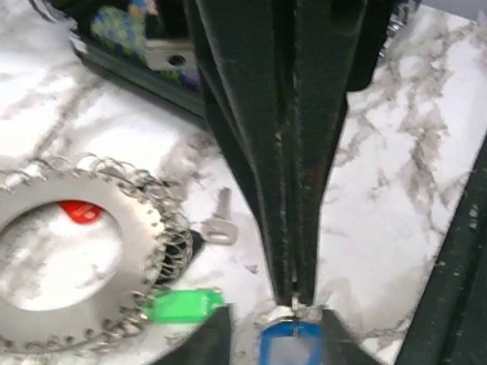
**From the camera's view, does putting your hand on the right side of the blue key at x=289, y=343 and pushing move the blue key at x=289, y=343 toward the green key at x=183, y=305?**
Yes.

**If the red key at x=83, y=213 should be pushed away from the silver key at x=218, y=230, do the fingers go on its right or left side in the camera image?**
Right.

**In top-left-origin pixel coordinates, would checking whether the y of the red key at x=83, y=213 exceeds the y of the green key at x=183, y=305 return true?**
No.

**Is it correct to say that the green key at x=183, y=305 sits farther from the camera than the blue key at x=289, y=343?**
Yes.

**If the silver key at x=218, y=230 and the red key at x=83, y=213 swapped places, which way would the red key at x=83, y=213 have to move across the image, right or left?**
Right.

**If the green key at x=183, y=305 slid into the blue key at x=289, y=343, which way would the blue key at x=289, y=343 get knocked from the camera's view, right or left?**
Right.

